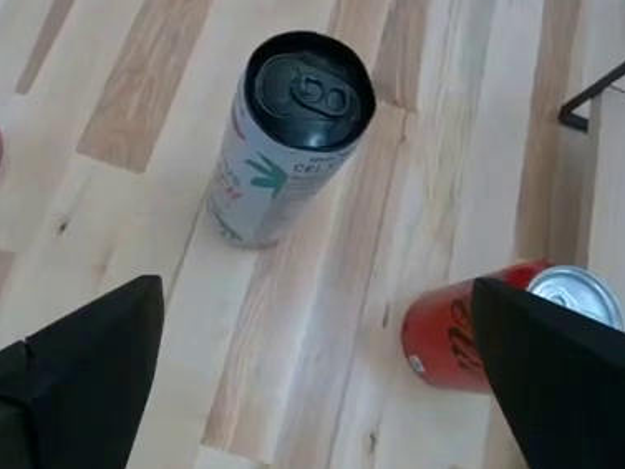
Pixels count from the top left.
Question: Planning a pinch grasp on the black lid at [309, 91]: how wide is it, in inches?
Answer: 2.0 inches

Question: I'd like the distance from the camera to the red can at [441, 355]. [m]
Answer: 0.299 metres

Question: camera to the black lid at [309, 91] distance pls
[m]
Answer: 0.215 metres

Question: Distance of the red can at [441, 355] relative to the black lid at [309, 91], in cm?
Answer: 17.3 centimetres

